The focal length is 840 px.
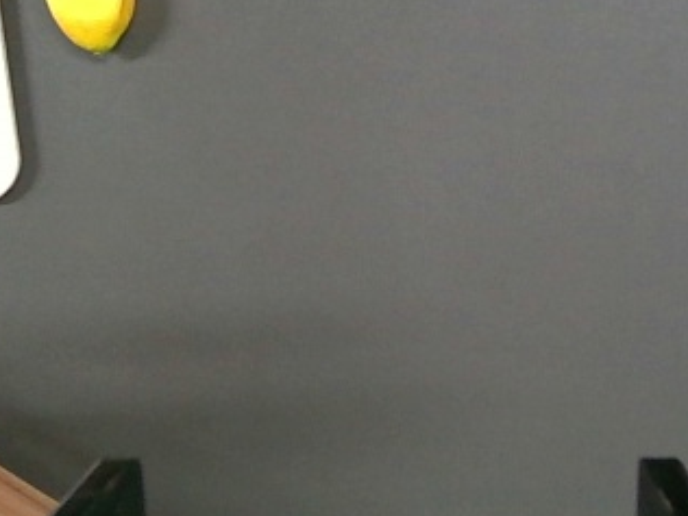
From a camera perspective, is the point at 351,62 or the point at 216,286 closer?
the point at 351,62

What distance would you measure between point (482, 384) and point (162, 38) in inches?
14.02

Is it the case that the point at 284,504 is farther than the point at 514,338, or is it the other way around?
the point at 284,504

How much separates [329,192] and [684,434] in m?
0.341

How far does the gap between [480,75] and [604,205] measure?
13.7 cm

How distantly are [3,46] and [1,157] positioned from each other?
3.21 inches

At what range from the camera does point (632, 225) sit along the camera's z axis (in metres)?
0.620

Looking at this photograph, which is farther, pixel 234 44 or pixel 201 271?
pixel 201 271

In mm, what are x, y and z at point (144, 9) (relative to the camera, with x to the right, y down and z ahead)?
(-143, -181, 612)

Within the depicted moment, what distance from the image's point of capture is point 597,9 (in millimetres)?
583

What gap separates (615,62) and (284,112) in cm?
24.7

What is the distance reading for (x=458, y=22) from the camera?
59.4 cm

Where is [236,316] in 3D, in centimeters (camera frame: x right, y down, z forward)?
(-8.1, 4.4, 66.3)

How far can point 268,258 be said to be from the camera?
2.130 ft

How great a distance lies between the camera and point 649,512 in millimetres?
131

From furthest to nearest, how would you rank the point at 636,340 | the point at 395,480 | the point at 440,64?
1. the point at 395,480
2. the point at 636,340
3. the point at 440,64

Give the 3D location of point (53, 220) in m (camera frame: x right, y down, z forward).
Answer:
(-0.217, -0.029, 0.656)

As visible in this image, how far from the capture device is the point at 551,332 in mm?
645

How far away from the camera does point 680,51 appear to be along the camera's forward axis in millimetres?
585

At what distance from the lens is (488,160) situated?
61.7cm

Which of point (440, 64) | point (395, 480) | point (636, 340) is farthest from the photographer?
point (395, 480)

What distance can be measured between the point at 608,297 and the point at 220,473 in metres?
0.336

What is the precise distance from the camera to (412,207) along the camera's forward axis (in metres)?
0.631
